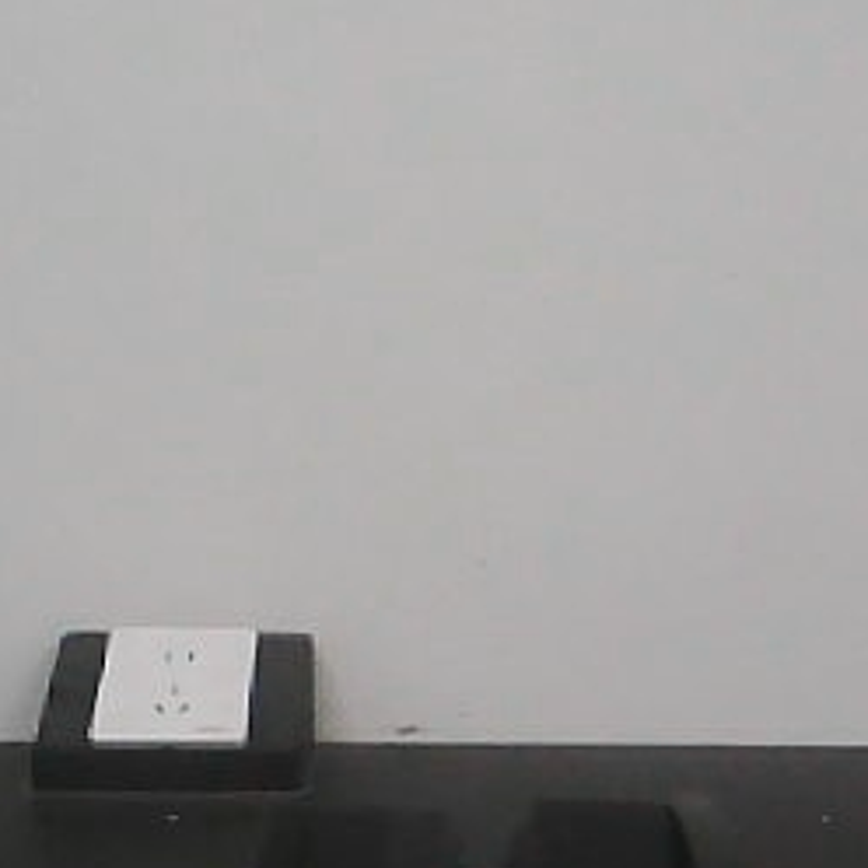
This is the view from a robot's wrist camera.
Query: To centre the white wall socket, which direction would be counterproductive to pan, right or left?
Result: right
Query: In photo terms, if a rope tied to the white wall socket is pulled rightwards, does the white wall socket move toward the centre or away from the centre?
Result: toward the centre
